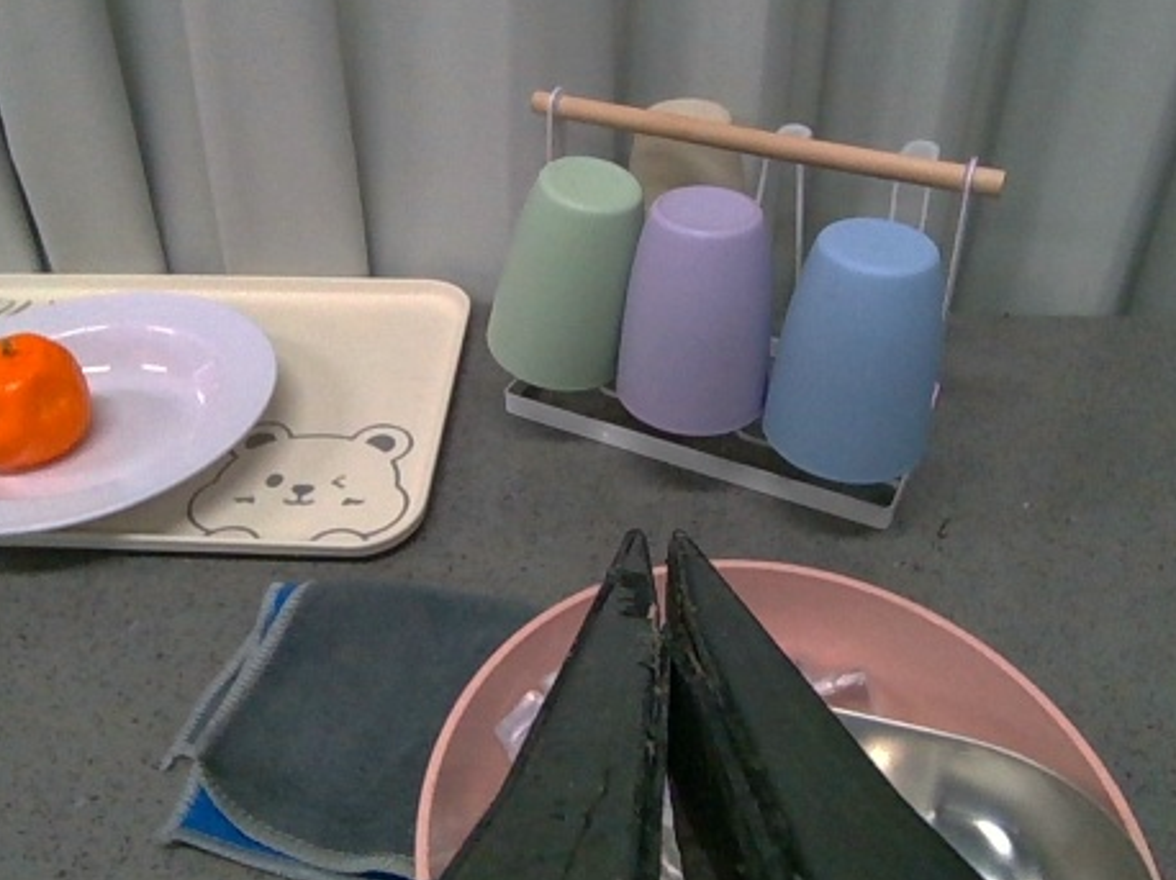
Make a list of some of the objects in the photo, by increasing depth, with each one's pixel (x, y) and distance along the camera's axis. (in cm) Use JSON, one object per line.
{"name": "blue cup", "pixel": [858, 363], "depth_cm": 44.5}
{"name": "purple cup", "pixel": [694, 357], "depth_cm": 48.5}
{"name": "green cup", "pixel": [558, 301], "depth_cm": 51.6}
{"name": "cup drying rack", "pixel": [745, 457], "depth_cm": 54.8}
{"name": "beige cup", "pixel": [661, 165], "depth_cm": 58.0}

